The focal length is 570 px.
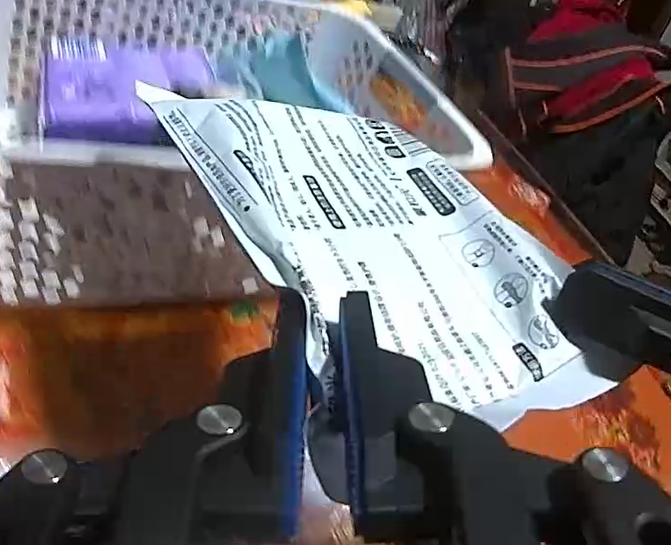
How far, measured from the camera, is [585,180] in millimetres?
824

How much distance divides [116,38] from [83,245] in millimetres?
200

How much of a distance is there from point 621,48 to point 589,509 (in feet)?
3.219

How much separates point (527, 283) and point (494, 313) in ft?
0.054

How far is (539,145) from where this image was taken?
0.870 meters

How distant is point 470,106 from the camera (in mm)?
716

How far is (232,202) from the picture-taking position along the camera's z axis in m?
0.148

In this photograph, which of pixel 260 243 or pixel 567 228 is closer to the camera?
pixel 260 243

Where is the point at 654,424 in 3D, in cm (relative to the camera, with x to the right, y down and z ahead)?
(25.9, 13.7, 40.3)

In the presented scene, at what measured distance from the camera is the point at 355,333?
11.5 centimetres

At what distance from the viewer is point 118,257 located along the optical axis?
262 millimetres

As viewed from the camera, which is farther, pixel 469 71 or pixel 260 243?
pixel 469 71

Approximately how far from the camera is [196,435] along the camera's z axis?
0.270 feet

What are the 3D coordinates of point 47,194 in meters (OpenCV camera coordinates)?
(-0.119, -0.029, 0.211)

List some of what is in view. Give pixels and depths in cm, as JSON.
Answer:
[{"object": "perforated white plastic basket", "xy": [189, 13], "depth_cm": 37.4}]

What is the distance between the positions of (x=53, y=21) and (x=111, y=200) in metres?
0.201

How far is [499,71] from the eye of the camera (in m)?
0.896

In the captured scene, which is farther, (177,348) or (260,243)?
(177,348)
